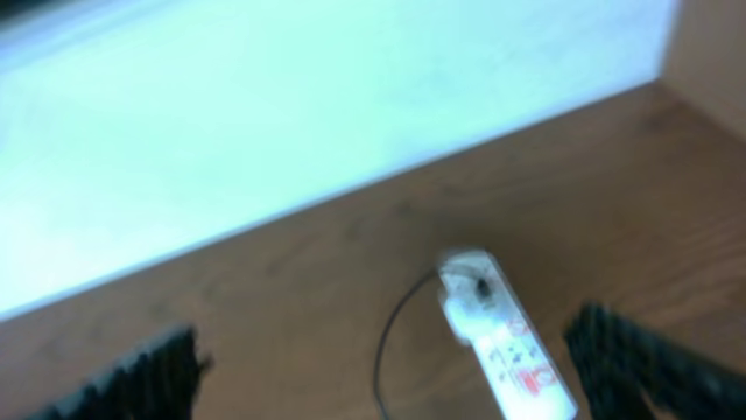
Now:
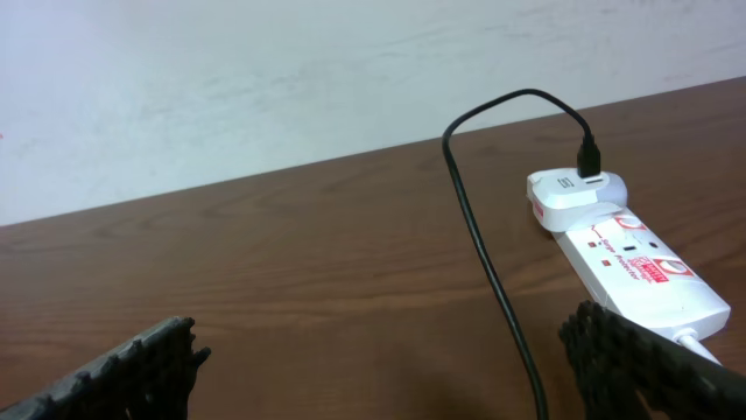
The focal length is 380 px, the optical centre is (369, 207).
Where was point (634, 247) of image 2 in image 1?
[519, 359]
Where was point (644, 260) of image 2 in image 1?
[525, 374]
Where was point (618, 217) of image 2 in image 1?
[508, 324]
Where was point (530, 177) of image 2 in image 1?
[442, 277]
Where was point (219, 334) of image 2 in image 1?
out of view
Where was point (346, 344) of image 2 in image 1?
out of view
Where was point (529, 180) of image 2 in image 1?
[442, 281]
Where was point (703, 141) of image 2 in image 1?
[572, 199]
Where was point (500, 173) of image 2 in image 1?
[418, 244]
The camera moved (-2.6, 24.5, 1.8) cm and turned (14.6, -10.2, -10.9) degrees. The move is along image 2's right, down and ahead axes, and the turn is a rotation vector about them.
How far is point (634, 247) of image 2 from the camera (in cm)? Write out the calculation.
Match in image 1: (519, 359)
Lens distortion: small
Without the rotation = (519, 359) rotated by (-14.6, 10.2, 10.9) degrees = (587, 553)
Shift in y = 553 − 247 = 306 px
Pixels from centre = 553 − 207 = 346 px
Depth = (focal length × move down − pixels from centre × move ahead) / shift = (380 × 24.5 − 346 × 1.8) / 306 = (9310 − 622.8) / 306 = 8687.2 / 306 = 28.4 cm
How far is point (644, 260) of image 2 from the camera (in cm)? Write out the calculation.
Match in image 1: (525, 374)
Lens distortion: small
Without the rotation = (525, 374) rotated by (-14.6, 10.2, 10.9) degrees = (594, 578)
Shift in y = 578 − 260 = 318 px
Pixels from centre = 578 − 207 = 371 px
Depth = (focal length × move down − pixels from centre × move ahead) / shift = (380 × 24.5 − 371 × 1.8) / 318 = (9310 − 667.8) / 318 = 8642.2 / 318 = 27.2 cm
